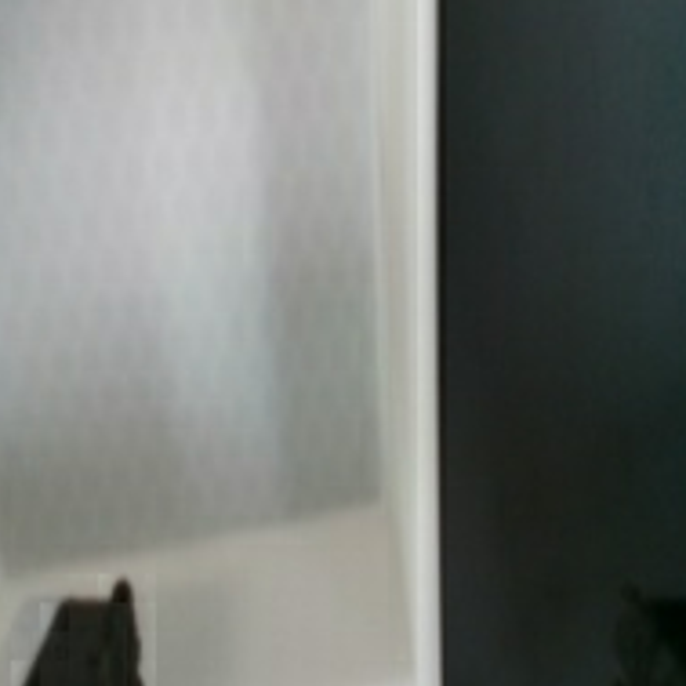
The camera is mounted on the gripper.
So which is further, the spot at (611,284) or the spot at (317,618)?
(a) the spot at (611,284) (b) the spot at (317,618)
(a)
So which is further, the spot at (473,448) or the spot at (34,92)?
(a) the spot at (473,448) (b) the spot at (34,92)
(a)
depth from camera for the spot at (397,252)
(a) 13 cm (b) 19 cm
(a)
